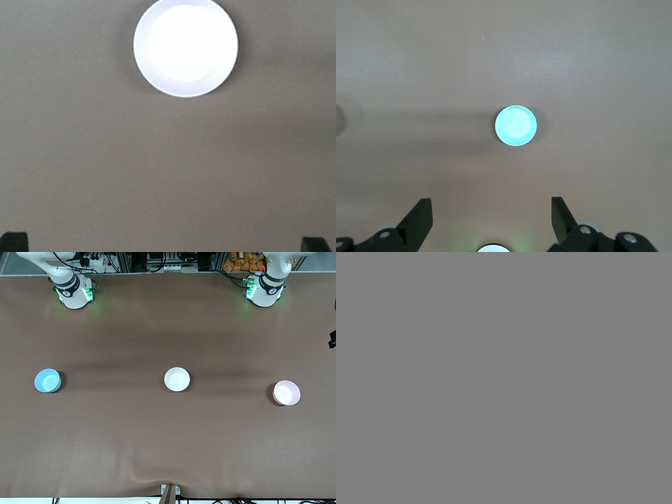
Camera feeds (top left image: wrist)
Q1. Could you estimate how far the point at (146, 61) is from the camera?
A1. 21.9 inches

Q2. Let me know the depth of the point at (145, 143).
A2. 23.4 inches

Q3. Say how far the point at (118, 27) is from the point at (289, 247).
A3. 14.1 inches

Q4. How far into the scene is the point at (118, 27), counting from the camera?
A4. 22.2 inches

